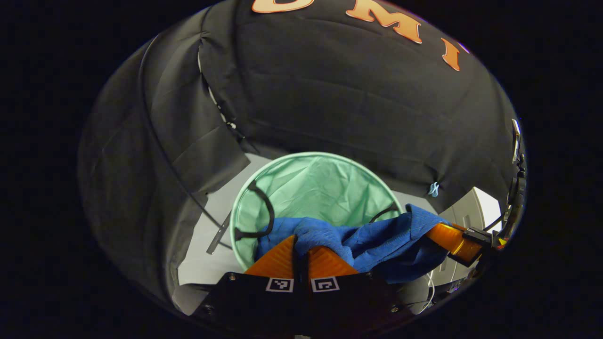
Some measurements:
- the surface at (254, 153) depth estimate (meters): 0.999
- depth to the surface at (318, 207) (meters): 0.571
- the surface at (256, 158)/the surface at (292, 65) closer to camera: surface at (292, 65)
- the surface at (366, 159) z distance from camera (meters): 0.857
